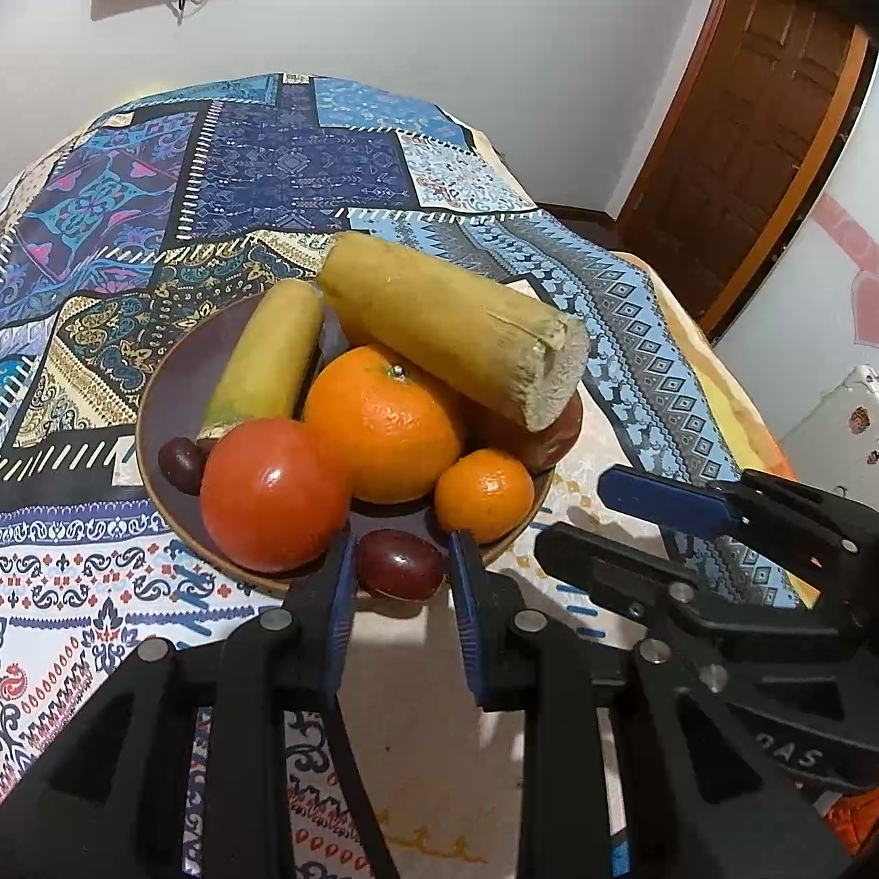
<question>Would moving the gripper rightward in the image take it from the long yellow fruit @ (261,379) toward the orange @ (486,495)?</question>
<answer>Yes</answer>
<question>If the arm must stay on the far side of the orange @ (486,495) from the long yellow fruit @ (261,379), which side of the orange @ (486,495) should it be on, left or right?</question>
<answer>Right</answer>
